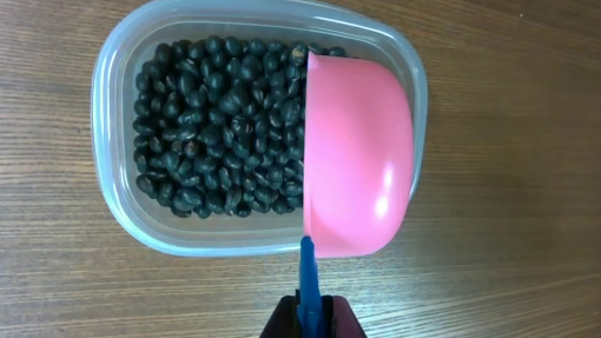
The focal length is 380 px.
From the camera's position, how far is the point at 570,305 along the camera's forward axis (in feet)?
1.355

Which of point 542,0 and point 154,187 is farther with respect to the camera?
point 542,0

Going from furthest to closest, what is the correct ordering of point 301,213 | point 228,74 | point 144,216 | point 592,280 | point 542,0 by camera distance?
point 592,280
point 542,0
point 301,213
point 228,74
point 144,216

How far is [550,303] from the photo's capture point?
0.399 m

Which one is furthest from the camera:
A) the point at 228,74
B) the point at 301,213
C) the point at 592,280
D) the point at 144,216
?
the point at 592,280

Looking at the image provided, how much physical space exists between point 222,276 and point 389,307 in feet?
0.490

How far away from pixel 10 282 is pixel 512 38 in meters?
0.393

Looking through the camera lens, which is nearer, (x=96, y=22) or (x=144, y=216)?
(x=144, y=216)

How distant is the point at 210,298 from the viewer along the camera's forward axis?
0.265 metres

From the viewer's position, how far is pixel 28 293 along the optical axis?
226 mm

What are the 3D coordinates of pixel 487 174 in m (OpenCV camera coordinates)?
(0.165, 0.005, 0.331)

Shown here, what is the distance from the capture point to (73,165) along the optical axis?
22.1 centimetres

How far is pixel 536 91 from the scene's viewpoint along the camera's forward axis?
33.2 cm

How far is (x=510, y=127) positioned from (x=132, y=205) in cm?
30.9

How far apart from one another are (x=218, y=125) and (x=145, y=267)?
0.382 feet

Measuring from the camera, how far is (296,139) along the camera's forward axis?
204 millimetres

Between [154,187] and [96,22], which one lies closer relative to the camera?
[154,187]

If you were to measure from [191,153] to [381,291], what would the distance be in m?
0.208

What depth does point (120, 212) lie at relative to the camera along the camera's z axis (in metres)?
0.163

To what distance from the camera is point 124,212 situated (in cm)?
16.3

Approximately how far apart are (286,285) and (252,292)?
0.026m

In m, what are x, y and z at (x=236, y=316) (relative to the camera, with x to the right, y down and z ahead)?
(-0.046, 0.106, 0.274)

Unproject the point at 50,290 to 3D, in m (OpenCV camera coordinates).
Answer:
(-0.148, 0.072, 0.229)
